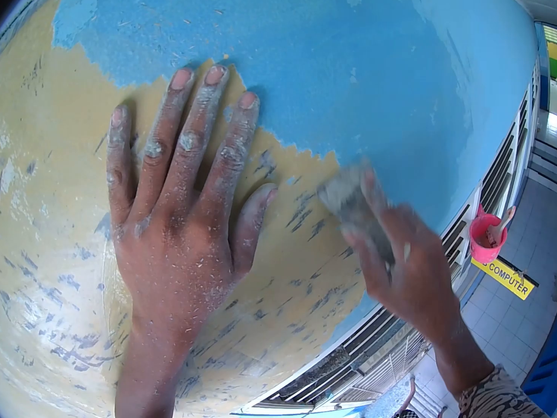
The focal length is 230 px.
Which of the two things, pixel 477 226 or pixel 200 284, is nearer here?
pixel 200 284

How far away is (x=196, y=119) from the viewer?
12.4 cm

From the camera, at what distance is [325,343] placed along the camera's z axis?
1.169 feet

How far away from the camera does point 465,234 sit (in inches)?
24.26

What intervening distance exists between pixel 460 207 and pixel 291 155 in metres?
0.489

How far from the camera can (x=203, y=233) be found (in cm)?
12.5

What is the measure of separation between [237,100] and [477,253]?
802mm

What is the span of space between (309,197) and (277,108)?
0.087m

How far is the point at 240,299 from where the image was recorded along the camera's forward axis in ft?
0.731

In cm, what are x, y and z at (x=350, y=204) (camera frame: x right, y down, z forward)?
(6.8, -0.5, 21.5)

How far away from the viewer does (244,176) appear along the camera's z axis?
0.580 feet

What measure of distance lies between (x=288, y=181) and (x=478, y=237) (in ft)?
2.637

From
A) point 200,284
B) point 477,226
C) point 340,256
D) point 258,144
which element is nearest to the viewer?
point 200,284

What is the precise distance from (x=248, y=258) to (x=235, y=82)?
0.412 feet

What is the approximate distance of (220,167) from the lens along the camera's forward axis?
13.6cm

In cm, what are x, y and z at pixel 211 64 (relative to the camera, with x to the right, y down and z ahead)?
(-4.7, -9.6, 13.0)

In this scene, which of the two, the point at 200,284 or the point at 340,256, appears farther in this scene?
the point at 340,256

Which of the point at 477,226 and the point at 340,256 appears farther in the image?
the point at 477,226

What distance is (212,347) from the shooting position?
0.763 ft

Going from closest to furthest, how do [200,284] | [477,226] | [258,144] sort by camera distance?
1. [200,284]
2. [258,144]
3. [477,226]

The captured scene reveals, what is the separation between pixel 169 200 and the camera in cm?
12.2

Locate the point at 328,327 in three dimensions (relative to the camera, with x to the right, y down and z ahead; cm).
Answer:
(7.7, 19.1, 33.6)

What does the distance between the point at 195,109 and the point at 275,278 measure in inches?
7.03
